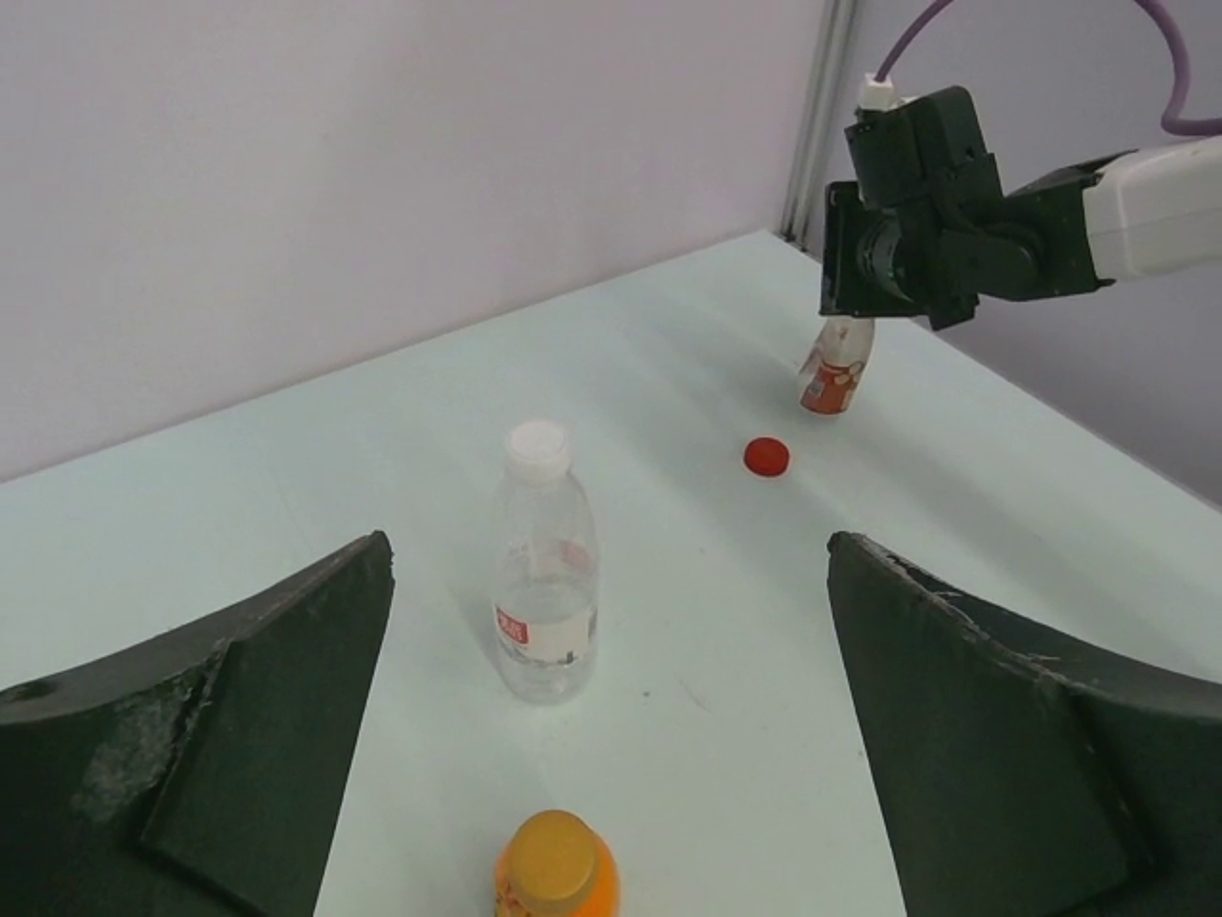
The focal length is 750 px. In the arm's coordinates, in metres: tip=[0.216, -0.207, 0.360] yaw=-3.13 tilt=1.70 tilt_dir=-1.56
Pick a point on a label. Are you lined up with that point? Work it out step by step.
Label: pixel (541, 644)
Spot straight below the gripper: below the picture
Error right in the picture ≈ -0.034 m
Error up in the picture ≈ 0.157 m
Picture right, in the arm's axes = (cos(yaw), sin(yaw)) = (cos(-3.13), sin(-3.13)) = (-1.000, -0.012)
Picture up, in the arm's axes = (-sin(yaw), cos(yaw)) = (0.012, -1.000)
Move = error right * picture right + error up * picture up = -0.034 * (-1.000, -0.012) + 0.157 * (0.012, -1.000) = (0.036, -0.157) m
Target = tip + move = (0.216, -0.207) + (0.036, -0.157) = (0.252, -0.364) m
Distance to move = sqrt(0.036^2 + (-0.157)^2) = 0.161 m
Lined up (within 0.02 m)? 0.161 >= 0.02, so no
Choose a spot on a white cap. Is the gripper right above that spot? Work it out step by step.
White cap: pixel (537, 447)
Spot straight below the gripper: below the picture
Error right in the picture ≈ -0.032 m
Error up in the picture ≈ 0.175 m
Picture right, in the arm's axes = (cos(yaw), sin(yaw)) = (cos(-3.13), sin(-3.13)) = (-1.000, -0.012)
Picture up, in the arm's axes = (-sin(yaw), cos(yaw)) = (0.012, -1.000)
Move = error right * picture right + error up * picture up = -0.032 * (-1.000, -0.012) + 0.175 * (0.012, -1.000) = (0.034, -0.175) m
Target = tip + move = (0.216, -0.207) + (0.034, -0.175) = (0.250, -0.382) m
Distance to move = sqrt(0.034^2 + (-0.175)^2) = 0.178 m
Lined up (within 0.02 m)? 0.178 >= 0.02, so no
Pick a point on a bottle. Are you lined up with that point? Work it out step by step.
Bottle: pixel (545, 583)
Spot straight below the gripper: below the picture
Error right in the picture ≈ -0.030 m
Error up in the picture ≈ 0.159 m
Picture right, in the arm's axes = (cos(yaw), sin(yaw)) = (cos(-3.13), sin(-3.13)) = (-1.000, -0.012)
Picture up, in the arm's axes = (-sin(yaw), cos(yaw)) = (0.012, -1.000)
Move = error right * picture right + error up * picture up = -0.030 * (-1.000, -0.012) + 0.159 * (0.012, -1.000) = (0.032, -0.159) m
Target = tip + move = (0.216, -0.207) + (0.032, -0.159) = (0.248, -0.366) m
Distance to move = sqrt(0.032^2 + (-0.159)^2) = 0.162 m
Lined up (within 0.02 m)? 0.162 >= 0.02, so no
